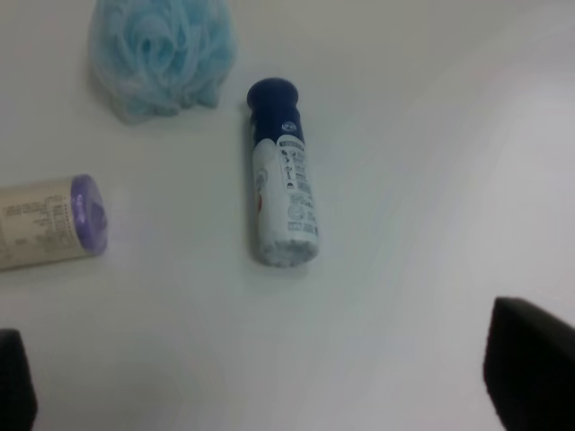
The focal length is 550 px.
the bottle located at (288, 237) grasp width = 4.4cm
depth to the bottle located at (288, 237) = 40.6cm
